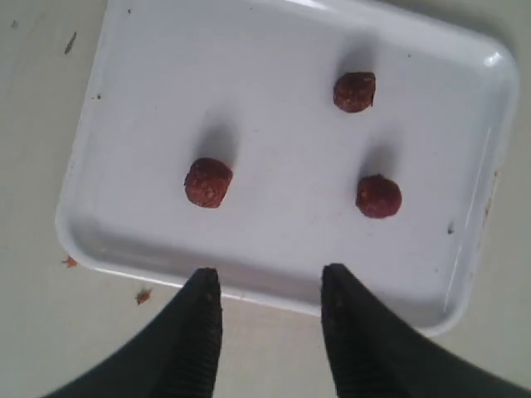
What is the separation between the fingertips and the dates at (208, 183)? 12.0 centimeters
